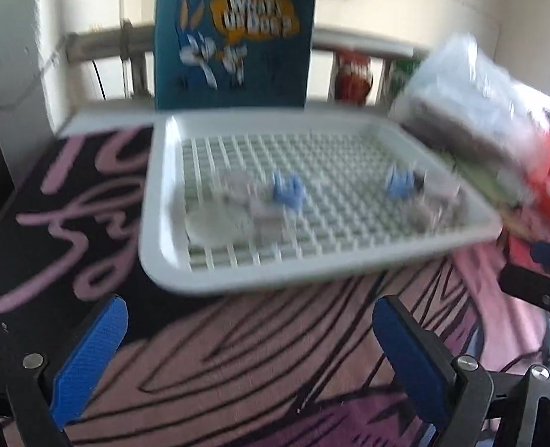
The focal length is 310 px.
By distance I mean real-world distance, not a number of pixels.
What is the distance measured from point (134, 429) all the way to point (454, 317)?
0.739ft

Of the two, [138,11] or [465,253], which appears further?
[138,11]

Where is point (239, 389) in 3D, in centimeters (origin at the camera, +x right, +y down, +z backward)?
(-1.7, 9.0, -14.8)

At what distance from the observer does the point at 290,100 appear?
49.0 centimetres

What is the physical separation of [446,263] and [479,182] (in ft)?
0.715

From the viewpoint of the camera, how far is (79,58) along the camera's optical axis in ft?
1.324

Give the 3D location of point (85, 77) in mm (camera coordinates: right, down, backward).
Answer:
(-390, -305, -494)

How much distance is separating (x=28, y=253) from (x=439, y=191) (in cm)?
37.3

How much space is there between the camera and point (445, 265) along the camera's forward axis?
241mm

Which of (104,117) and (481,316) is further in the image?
(104,117)

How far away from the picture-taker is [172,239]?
20.3 cm

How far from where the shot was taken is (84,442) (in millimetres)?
103

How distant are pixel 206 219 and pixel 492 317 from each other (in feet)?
0.820

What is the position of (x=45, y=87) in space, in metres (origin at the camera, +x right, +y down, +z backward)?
(-0.339, -0.203, -0.327)

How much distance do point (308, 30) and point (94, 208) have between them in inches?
16.27

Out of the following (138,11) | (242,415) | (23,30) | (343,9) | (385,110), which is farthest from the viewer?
(343,9)

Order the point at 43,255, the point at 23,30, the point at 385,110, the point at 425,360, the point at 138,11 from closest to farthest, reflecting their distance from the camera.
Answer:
1. the point at 425,360
2. the point at 43,255
3. the point at 23,30
4. the point at 385,110
5. the point at 138,11

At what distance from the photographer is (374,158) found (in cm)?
35.6

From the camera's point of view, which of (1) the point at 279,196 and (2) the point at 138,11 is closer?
(1) the point at 279,196

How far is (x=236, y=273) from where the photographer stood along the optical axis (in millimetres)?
164

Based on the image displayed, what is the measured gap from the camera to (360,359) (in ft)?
0.555

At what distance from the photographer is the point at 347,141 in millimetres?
383

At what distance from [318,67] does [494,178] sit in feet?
4.176
